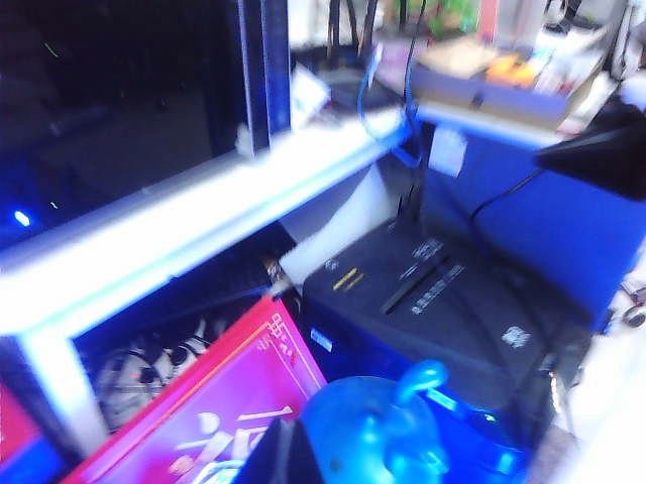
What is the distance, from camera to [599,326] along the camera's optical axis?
79.9 centimetres

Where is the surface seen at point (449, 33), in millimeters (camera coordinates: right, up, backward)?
(272, 482, -1059)

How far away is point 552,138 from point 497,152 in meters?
0.094

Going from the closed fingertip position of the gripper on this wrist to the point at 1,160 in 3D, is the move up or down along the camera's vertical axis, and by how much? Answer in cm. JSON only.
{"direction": "up", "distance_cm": 11.2}

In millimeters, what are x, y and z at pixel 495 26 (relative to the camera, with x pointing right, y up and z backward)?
(394, 522, -1110)

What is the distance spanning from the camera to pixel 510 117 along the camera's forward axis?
2.746 ft

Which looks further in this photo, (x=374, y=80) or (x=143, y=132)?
(x=374, y=80)

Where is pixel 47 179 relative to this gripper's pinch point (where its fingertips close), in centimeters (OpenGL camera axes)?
(-26.8, 10.0, -35.6)

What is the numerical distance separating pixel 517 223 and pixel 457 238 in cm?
13.4

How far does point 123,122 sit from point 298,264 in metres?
0.440

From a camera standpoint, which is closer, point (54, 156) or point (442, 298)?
point (54, 156)

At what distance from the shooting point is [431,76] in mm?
884

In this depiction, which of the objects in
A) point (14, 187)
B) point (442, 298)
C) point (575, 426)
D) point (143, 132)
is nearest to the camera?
point (14, 187)

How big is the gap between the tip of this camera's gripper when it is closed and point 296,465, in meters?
0.015

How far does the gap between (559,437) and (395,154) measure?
1.849 feet

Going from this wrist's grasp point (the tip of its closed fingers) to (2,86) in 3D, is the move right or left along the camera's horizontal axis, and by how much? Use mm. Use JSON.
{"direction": "left", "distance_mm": 270}

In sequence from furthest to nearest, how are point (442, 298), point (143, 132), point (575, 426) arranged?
point (442, 298)
point (575, 426)
point (143, 132)

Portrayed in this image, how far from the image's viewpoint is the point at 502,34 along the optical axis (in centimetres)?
116.5

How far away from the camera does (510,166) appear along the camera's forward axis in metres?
0.832

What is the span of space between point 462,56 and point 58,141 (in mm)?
745

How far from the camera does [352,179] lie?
2.949 ft

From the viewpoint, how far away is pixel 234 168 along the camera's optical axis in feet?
2.078

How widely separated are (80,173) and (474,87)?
0.677 m

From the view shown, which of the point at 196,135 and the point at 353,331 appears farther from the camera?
the point at 353,331

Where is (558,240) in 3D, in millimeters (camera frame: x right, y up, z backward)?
(402, 5, -814)

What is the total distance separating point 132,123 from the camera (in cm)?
50.6

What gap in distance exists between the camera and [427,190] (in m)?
0.968
